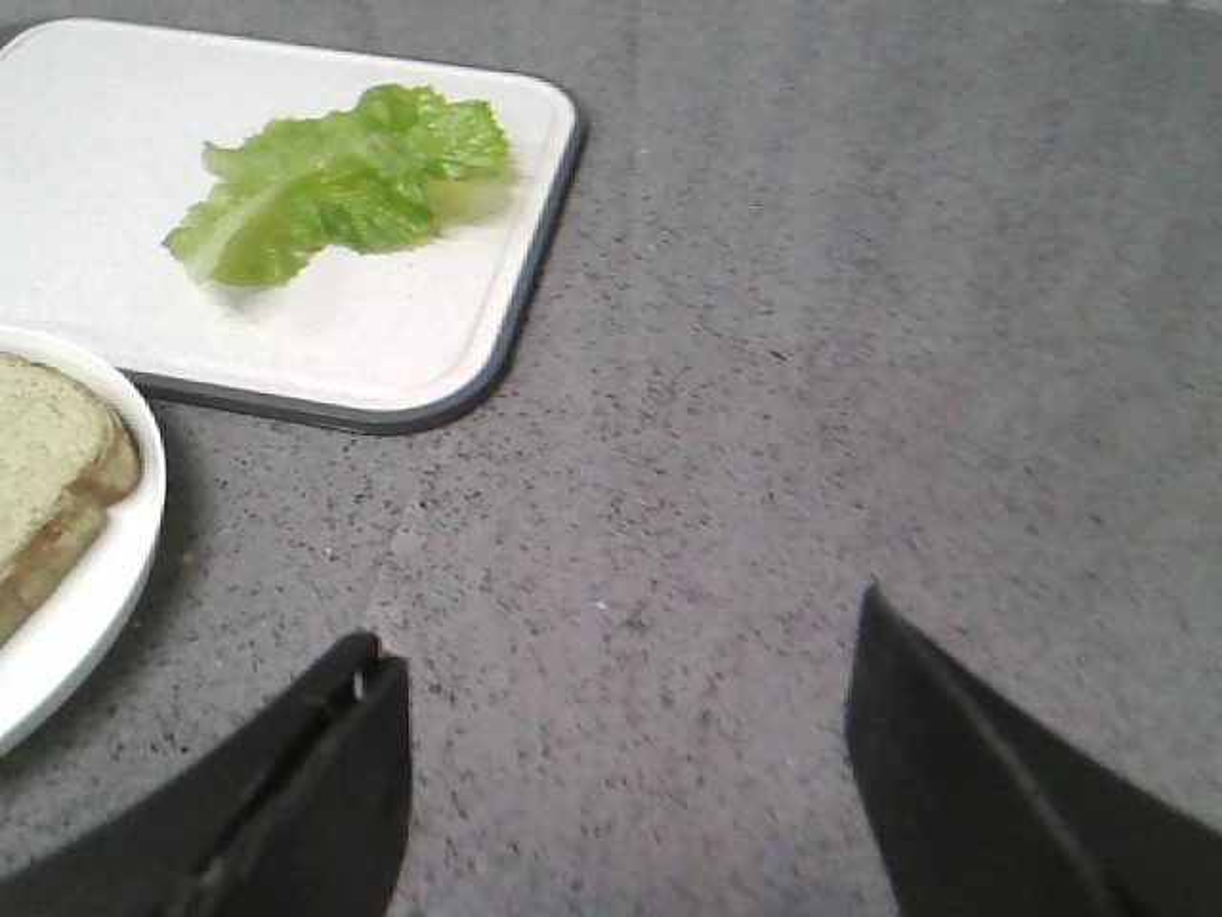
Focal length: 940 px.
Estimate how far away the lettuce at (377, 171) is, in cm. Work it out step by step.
True size ≈ 14.8 cm
Endpoints: (163, 243), (501, 130)
Size in the image = √((501 − 163)² + (243 − 130)²) = 356 px
Depth = focal length × true size / size in the image = 940 × 14.8 / 356 = 39.1 cm
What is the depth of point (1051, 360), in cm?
38.0
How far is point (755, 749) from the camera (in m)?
0.27
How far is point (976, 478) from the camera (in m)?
0.34
